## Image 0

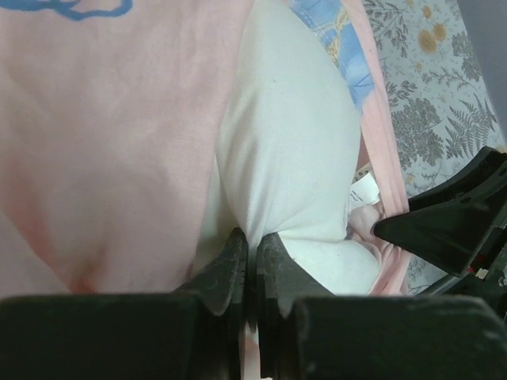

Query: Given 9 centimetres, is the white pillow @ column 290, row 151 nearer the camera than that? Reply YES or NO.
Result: NO.
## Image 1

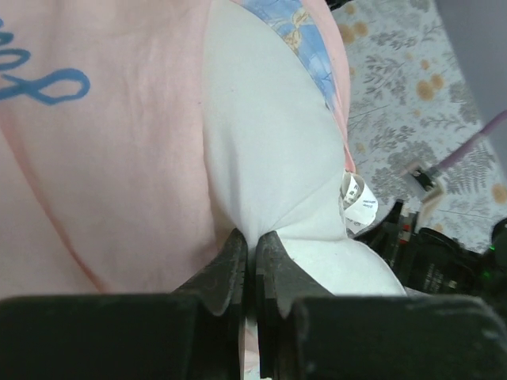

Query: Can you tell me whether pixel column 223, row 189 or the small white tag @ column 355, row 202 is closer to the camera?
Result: pixel column 223, row 189
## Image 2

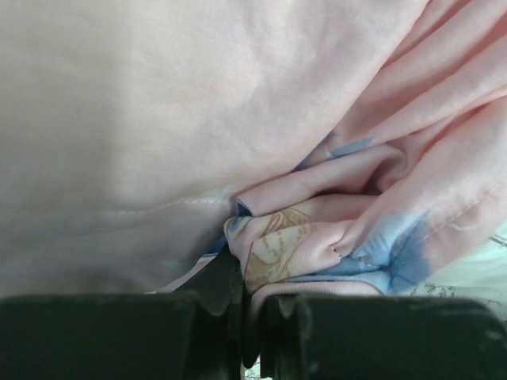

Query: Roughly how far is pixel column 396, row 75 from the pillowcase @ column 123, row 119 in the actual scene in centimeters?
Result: 9.0
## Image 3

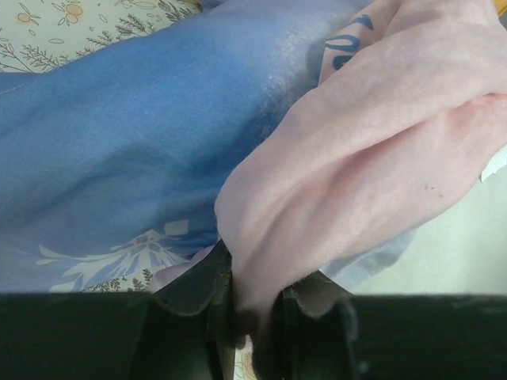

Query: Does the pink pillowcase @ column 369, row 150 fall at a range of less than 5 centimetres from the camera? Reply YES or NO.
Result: NO.
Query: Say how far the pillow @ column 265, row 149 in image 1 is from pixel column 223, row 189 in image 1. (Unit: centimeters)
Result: 2.8
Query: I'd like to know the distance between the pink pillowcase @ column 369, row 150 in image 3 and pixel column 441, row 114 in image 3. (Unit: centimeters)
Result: 3.1
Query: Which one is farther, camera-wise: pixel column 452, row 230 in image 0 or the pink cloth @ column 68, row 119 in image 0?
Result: pixel column 452, row 230 in image 0
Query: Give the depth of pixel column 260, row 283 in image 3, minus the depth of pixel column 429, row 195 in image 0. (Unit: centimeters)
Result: -21.2
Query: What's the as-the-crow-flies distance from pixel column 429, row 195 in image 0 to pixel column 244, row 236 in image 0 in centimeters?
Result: 24.3
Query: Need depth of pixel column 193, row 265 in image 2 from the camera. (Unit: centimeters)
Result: 13.4
